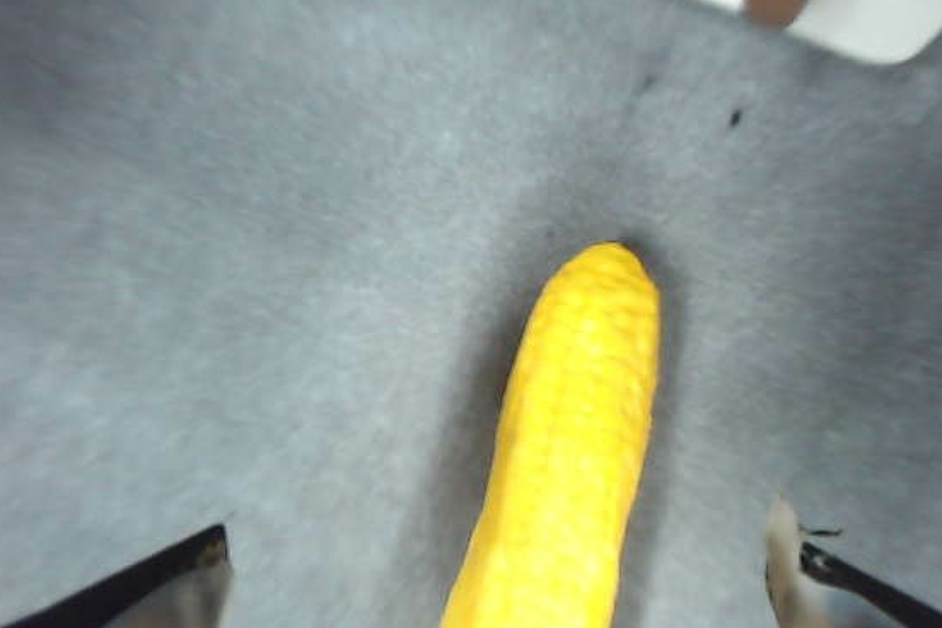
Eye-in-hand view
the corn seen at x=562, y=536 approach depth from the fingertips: 28 millimeters
